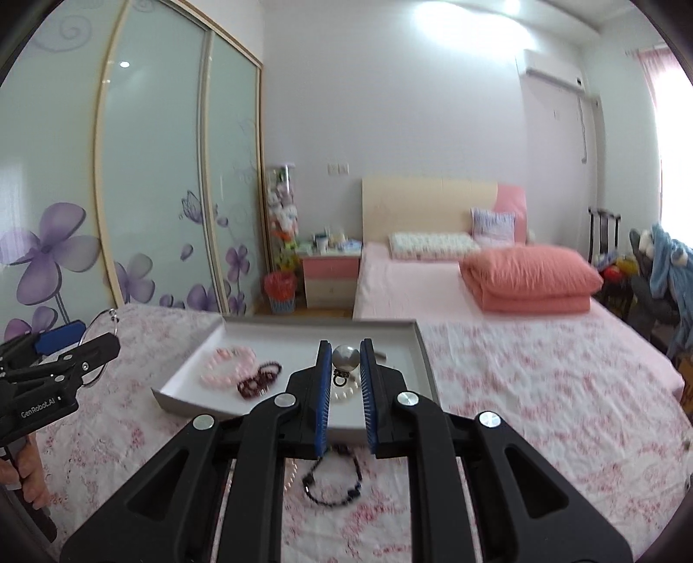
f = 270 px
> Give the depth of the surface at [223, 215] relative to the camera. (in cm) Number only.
165
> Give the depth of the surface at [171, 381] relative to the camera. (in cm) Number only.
28
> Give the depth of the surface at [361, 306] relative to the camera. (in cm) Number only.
124
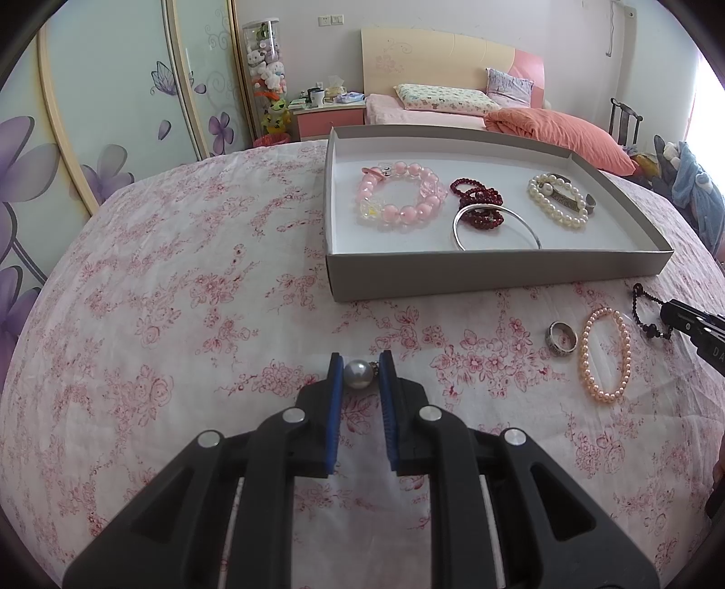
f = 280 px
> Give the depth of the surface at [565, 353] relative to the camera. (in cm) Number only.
12
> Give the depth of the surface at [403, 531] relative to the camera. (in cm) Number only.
8
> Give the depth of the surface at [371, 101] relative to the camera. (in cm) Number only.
151
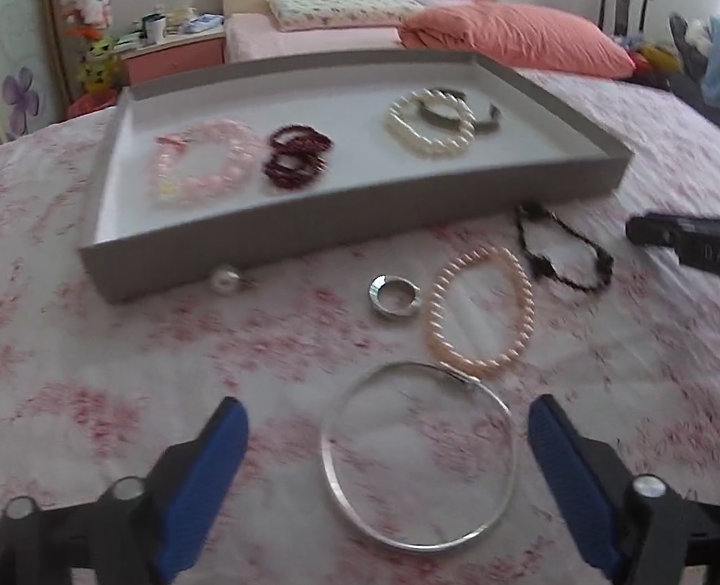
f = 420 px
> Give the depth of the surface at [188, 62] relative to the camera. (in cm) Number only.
155
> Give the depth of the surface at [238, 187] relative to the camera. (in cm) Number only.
23
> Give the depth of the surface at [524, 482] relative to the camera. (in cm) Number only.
13
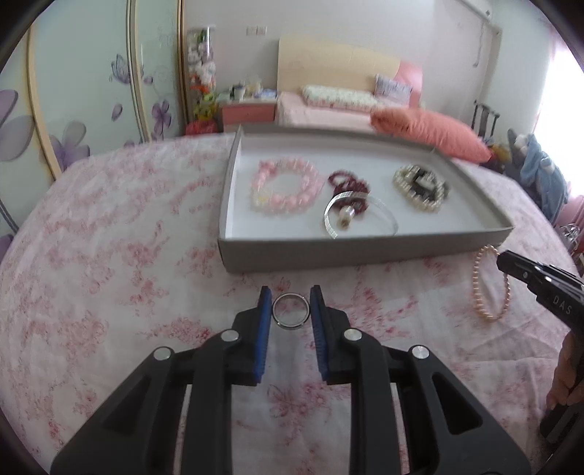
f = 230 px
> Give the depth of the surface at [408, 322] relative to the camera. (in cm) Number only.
14
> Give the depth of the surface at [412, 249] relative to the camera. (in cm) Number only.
16
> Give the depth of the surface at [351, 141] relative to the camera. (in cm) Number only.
30
